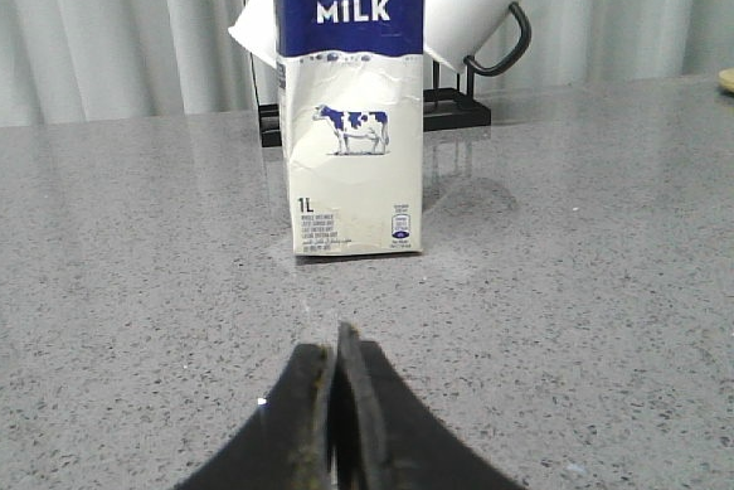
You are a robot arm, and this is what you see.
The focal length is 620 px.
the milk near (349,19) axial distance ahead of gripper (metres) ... 0.221
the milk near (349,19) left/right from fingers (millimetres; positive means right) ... 12
